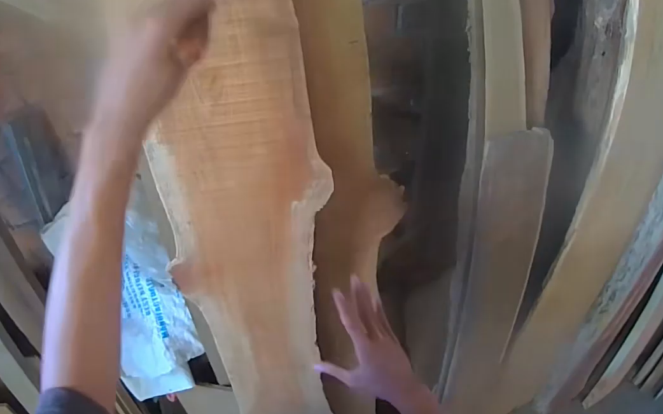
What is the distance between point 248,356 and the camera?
65.7cm

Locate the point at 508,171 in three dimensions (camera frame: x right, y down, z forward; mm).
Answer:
(285, -58, 584)

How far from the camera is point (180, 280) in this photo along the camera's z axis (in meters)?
0.54

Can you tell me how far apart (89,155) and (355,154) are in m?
0.37

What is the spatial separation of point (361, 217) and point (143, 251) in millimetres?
511

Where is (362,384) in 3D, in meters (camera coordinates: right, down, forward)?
(0.048, 0.243, 0.503)

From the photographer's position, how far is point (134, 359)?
33.44 inches

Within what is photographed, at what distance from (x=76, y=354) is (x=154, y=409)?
1.17m

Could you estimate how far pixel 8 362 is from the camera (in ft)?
1.98

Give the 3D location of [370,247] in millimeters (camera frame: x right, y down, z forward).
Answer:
(64, 66, 642)

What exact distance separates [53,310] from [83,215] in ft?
0.27

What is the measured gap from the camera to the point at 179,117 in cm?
42.6

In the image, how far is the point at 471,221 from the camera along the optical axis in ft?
2.10

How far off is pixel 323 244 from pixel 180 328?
0.48 metres

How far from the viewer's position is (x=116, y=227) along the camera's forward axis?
0.28 meters

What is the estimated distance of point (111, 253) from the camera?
0.27m

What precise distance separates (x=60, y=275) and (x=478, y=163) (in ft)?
1.88

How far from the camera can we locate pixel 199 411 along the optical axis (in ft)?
3.25
